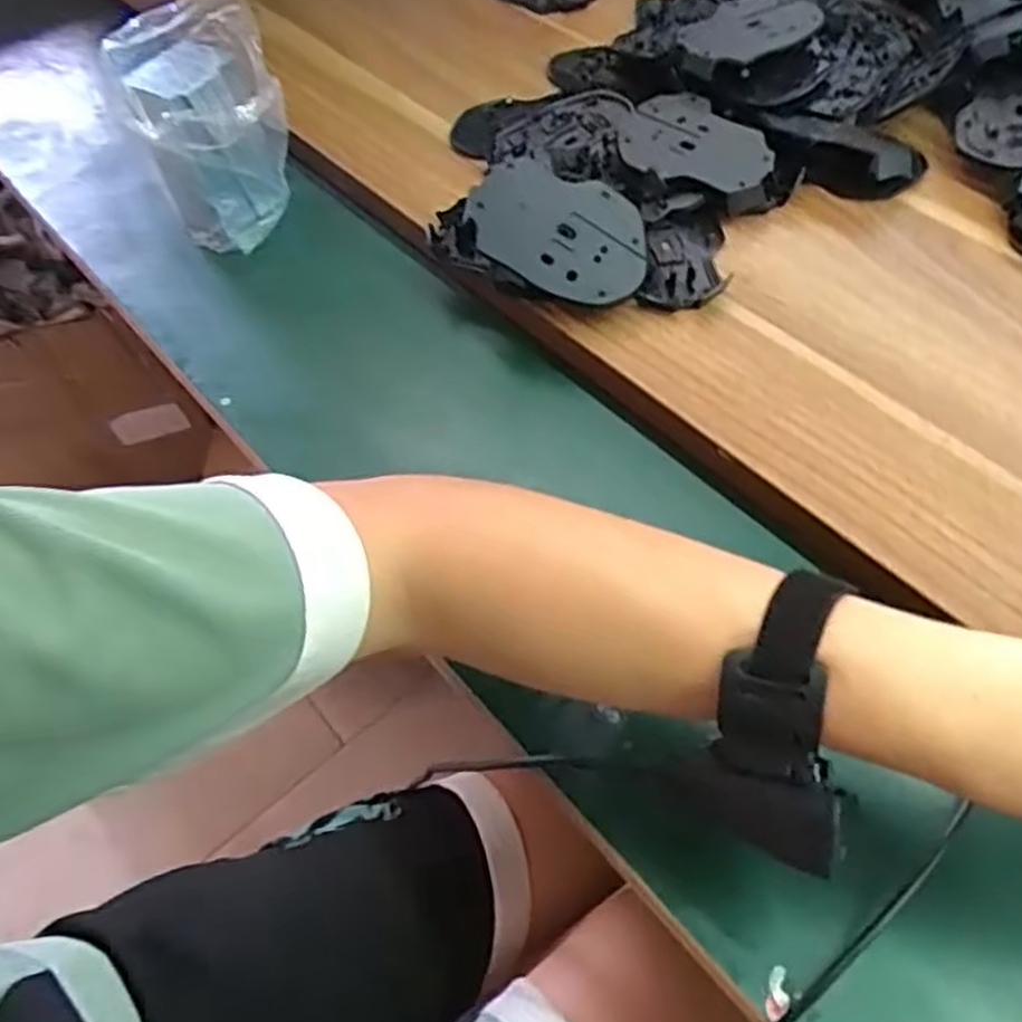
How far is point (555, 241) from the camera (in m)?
0.50
